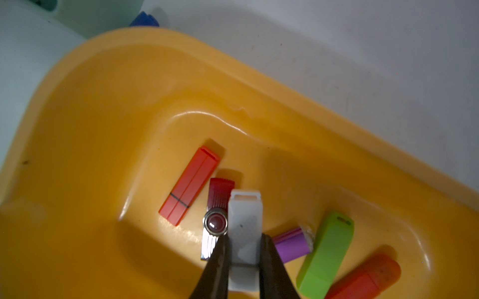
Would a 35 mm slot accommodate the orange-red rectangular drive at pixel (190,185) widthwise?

yep

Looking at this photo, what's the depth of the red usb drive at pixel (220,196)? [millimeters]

116 mm, roughly.

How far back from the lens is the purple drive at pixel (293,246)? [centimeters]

Maybe 11.7 cm.

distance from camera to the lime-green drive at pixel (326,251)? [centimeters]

It's 11.3 cm away.

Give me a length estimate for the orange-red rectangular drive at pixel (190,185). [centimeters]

It's about 5.6 cm long.

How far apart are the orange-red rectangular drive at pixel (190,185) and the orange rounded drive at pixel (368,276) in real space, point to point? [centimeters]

They're about 13.6 cm apart.

